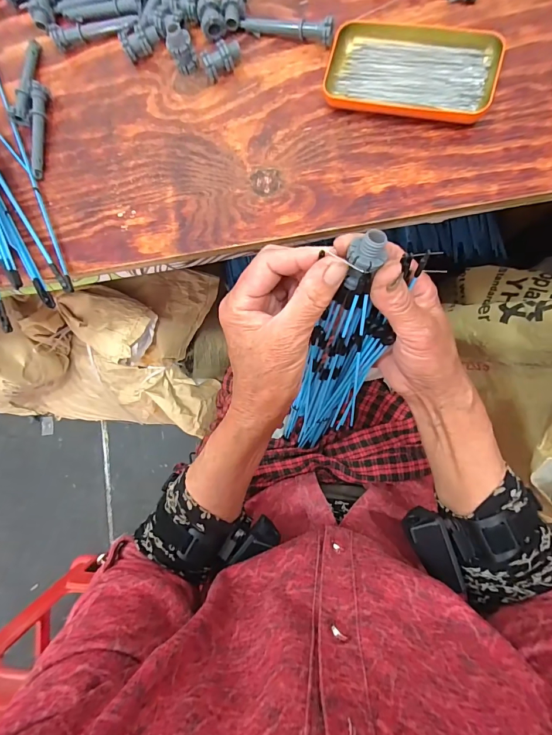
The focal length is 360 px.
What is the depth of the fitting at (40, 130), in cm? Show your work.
Opposite edges: (40, 84), (37, 180)
True size: about 10.1 cm
Size in the image = sqrt((40 - 37)^2 + (180 - 84)^2) = 96 px
Distance from the camera = focal length * true size / size in the image = 360 * 10.1 / 96 = 37.9 cm
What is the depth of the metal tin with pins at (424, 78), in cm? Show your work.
Opposite edges: (328, 62), (497, 80)
True size: about 15.1 cm
Size in the image = sqrt((497 - 328)^2 + (80 - 62)^2) = 170 px
Distance from the camera = focal length * true size / size in the image = 360 * 15.1 / 170 = 32.0 cm
